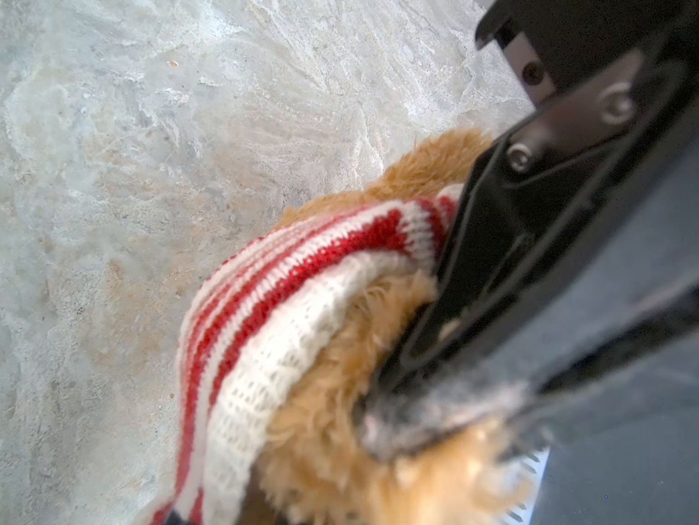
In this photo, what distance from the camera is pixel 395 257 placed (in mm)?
78

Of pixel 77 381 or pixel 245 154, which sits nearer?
pixel 77 381

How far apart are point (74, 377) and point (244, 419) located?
29.1cm

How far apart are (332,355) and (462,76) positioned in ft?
1.57

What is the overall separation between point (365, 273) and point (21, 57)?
1.494 feet

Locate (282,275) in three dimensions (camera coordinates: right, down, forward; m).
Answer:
(-0.016, 0.003, 0.071)

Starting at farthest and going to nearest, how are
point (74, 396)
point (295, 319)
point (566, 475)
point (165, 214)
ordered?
point (566, 475)
point (165, 214)
point (74, 396)
point (295, 319)

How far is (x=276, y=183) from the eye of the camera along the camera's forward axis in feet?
1.10

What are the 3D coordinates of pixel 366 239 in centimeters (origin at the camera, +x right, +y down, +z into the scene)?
(0.4, -0.5, 7.7)

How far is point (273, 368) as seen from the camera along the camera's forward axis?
0.06m

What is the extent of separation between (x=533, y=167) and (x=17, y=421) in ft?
1.23

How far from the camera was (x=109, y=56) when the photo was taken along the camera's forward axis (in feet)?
1.06

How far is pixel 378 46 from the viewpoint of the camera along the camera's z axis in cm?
41.9

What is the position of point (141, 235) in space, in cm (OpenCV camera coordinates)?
(-20.4, -2.4, 28.4)

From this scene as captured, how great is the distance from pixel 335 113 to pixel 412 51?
148mm

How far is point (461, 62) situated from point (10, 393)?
0.60 metres

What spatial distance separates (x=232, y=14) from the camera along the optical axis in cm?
37.5

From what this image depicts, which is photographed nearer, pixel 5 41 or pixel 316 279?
pixel 316 279

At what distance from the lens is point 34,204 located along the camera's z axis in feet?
0.88

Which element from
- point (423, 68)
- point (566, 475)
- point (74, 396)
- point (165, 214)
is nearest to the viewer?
point (74, 396)

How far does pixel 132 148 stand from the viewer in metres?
0.30

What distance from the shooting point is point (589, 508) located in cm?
32.0

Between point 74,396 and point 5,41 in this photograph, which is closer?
point 74,396
